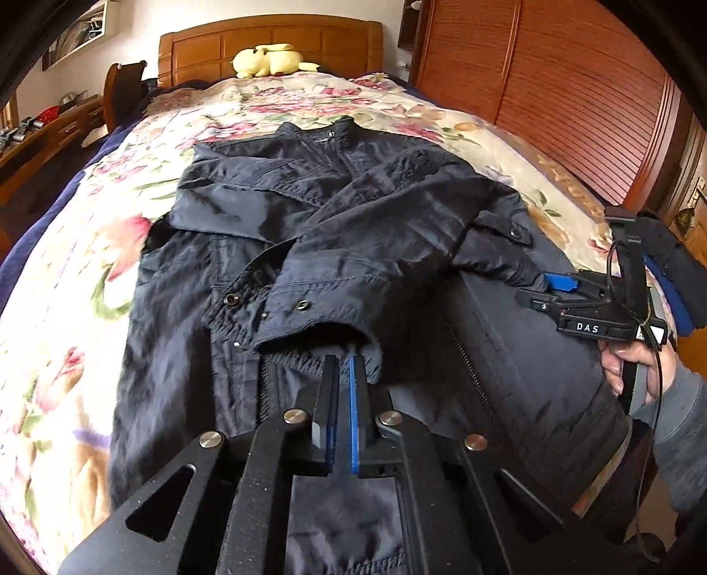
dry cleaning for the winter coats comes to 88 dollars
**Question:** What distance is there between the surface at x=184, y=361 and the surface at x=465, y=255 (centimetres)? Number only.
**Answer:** 25.8

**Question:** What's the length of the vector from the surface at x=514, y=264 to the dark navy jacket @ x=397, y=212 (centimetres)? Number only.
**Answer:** 13.3

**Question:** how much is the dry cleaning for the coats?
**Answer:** it costs 88 dollars.

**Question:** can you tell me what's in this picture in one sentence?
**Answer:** a dark jacket is spread out on a bed with a floral cover, with one gripper in front of it and another held by a hand on the right.

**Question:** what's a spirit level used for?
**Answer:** it's used to check whether a surface is perfectly horizontal or vertical.

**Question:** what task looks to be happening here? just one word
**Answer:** folding

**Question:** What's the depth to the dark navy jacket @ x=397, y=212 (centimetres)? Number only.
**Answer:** 26.7

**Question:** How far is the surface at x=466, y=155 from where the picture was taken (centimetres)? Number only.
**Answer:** 54.8

